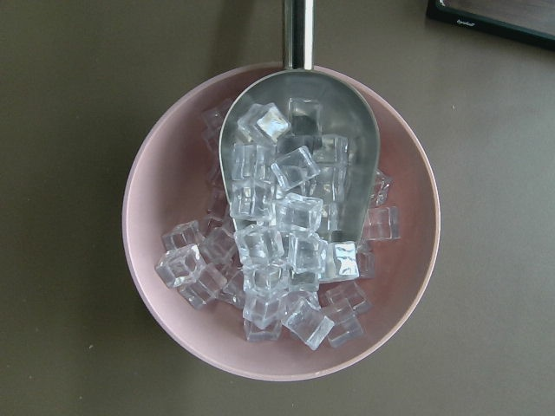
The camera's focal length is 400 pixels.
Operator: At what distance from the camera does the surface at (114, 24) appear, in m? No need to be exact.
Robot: About 0.34m.
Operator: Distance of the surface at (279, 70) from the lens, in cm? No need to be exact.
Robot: About 25cm.
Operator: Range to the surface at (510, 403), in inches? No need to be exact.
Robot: It's about 14in away.
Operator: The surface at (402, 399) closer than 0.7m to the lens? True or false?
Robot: true
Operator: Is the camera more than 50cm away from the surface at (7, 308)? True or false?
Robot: false
